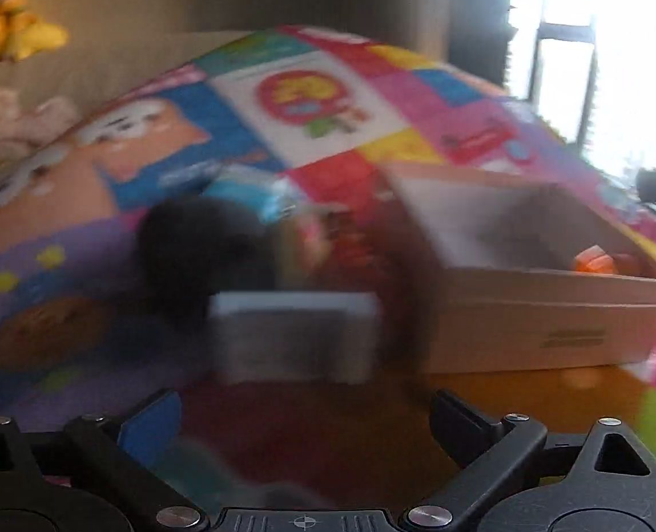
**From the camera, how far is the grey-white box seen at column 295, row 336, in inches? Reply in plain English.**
The grey-white box seen at column 295, row 336 appears at a camera distance of 8.0 inches.

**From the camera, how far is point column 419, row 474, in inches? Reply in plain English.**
Point column 419, row 474 appears at a camera distance of 6.7 inches.

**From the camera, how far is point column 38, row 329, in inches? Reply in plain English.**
Point column 38, row 329 appears at a camera distance of 8.8 inches.

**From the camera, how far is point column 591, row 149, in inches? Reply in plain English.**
Point column 591, row 149 appears at a camera distance of 98.7 inches.

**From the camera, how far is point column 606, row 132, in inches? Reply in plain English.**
Point column 606, row 132 appears at a camera distance of 92.4 inches.

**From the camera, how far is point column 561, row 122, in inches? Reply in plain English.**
Point column 561, row 122 appears at a camera distance of 107.6 inches.

